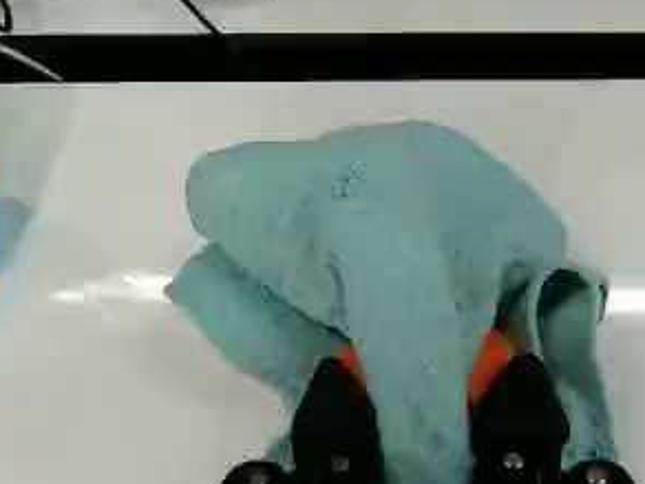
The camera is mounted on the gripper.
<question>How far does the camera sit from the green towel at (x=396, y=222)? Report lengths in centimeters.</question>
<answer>12.5 centimeters.</answer>
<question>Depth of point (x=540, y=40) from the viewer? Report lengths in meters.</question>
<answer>0.259 meters.</answer>
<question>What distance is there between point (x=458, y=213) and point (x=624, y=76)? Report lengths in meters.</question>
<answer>0.186 meters.</answer>
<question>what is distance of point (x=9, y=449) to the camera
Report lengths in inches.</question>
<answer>8.8 inches.</answer>
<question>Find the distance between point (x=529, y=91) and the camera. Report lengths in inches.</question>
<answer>9.9 inches.</answer>
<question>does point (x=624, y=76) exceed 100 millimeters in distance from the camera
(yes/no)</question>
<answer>Yes.</answer>
